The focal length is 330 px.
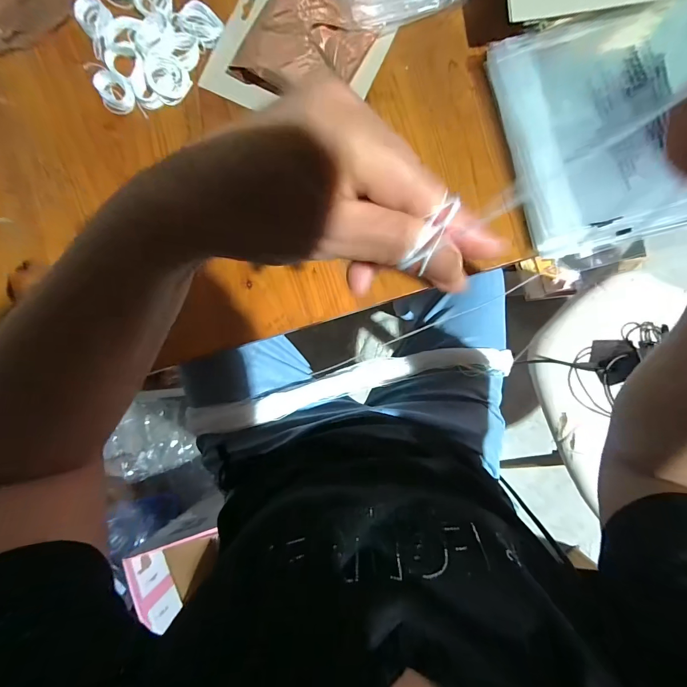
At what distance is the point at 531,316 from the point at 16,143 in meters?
1.05

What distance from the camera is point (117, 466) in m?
1.09

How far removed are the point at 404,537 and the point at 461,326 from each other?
341mm

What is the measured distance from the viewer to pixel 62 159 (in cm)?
33.8

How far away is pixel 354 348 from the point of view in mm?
1061

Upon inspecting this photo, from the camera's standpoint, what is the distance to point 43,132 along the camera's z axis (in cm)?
33.1

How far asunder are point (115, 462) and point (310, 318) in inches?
44.02

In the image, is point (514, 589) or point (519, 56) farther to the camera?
point (519, 56)

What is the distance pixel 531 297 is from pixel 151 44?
0.89 m

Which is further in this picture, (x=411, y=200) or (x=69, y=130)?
(x=69, y=130)

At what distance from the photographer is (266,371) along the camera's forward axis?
44.2cm

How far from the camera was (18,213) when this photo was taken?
331 millimetres

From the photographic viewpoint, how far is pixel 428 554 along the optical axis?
23.3cm

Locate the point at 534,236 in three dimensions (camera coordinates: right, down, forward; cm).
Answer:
(18.4, -10.3, 31.9)

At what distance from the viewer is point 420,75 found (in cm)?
34.1

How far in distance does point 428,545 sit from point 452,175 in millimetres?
338

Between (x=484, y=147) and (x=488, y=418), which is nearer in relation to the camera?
(x=484, y=147)

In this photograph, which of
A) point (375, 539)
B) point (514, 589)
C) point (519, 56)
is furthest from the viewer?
point (519, 56)

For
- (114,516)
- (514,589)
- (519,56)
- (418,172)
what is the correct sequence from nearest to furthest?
(418,172), (514,589), (519,56), (114,516)

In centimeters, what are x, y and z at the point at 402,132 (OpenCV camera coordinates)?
(6.1, -21.8, 34.2)

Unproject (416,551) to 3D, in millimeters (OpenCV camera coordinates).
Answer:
(52, 148, 236)

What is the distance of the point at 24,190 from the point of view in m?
0.33

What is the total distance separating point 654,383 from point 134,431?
126.8 cm
